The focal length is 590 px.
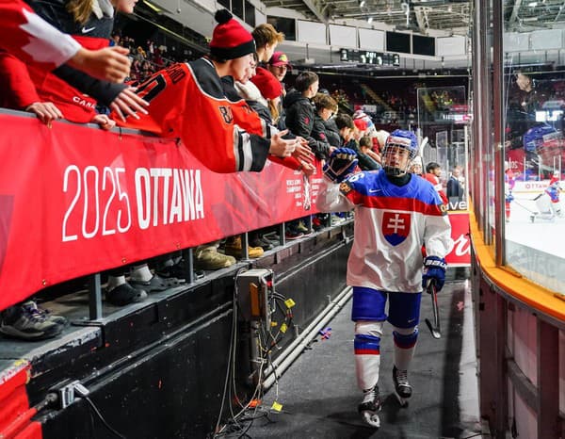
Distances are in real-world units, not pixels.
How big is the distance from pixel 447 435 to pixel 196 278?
1631 mm

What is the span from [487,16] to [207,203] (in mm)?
1958

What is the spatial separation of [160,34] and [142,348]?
39.8ft

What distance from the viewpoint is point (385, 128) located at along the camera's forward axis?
25438 millimetres

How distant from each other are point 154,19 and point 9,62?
11.3m

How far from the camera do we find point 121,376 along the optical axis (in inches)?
87.9

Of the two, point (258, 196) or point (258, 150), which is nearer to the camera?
point (258, 150)

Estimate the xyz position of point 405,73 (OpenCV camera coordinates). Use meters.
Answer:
(5.38, -6.37, 25.78)

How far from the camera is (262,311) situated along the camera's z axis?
11.6 ft

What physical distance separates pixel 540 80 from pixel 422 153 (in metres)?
7.98

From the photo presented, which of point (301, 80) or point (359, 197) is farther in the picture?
point (301, 80)

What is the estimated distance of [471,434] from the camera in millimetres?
3246

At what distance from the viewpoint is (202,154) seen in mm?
2697

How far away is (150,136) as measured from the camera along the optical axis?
2518 millimetres

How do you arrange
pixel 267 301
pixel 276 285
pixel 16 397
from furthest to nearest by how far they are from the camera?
pixel 276 285 → pixel 267 301 → pixel 16 397

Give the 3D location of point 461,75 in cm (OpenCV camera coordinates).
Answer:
(751, -601, 2464)

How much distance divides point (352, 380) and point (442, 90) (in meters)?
8.63

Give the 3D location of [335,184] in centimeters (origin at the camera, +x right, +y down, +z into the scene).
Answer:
(34, -23, 379)

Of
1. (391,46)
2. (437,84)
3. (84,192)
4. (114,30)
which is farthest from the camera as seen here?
(437,84)

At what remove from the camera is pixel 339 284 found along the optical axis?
23.5 feet

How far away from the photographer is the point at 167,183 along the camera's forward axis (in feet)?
8.51

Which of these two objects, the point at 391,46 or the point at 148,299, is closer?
the point at 148,299

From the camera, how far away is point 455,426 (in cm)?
337
